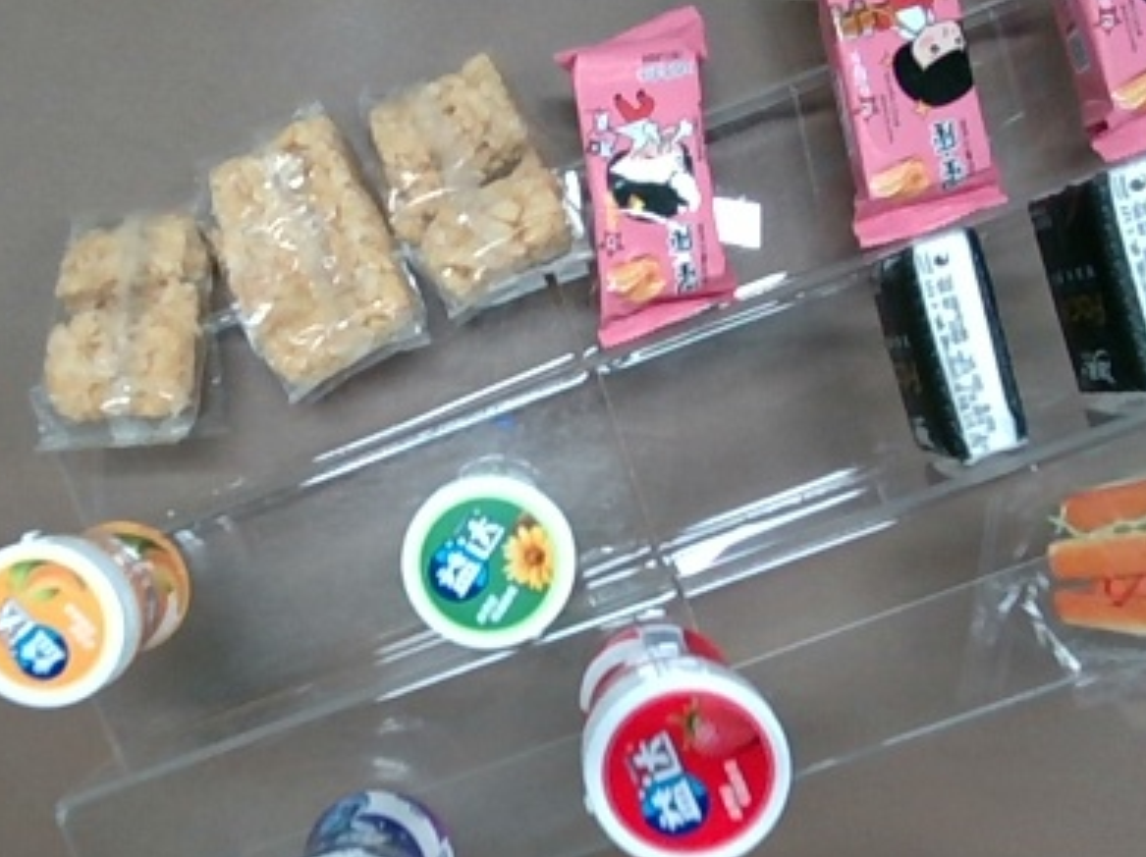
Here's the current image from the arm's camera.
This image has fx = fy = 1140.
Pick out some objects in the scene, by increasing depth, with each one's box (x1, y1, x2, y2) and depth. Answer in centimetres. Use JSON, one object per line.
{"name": "black snack package", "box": [875, 230, 1025, 462], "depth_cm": 36.7}
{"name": "pink snack package", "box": [557, 6, 734, 345], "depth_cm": 43.7}

